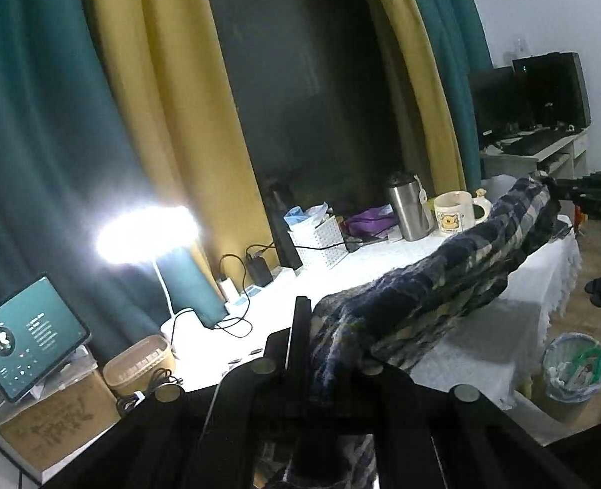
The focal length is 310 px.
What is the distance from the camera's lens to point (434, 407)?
67 mm

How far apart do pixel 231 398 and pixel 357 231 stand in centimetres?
81.6

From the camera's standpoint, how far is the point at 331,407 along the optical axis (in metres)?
0.072

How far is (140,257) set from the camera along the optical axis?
539 millimetres

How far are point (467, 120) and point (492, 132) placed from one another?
0.449m

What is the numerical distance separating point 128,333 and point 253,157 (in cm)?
55.2

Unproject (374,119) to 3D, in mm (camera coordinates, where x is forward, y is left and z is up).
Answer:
(976, -252, 430)

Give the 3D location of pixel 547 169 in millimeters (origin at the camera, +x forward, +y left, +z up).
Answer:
(1024, -1113, 323)

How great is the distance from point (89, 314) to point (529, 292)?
84.6 cm

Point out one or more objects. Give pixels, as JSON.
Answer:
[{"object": "box", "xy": [59, 420]}]

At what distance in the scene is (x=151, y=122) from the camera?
49.7 cm

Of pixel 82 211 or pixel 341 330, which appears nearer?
pixel 341 330

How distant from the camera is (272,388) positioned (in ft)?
0.257

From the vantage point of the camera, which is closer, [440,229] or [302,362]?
[302,362]

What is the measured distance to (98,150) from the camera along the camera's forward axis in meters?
0.453

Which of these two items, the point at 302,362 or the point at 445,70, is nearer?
the point at 302,362

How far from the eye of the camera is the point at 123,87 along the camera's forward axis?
17.42 inches

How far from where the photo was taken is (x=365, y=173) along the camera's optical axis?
100.2 centimetres
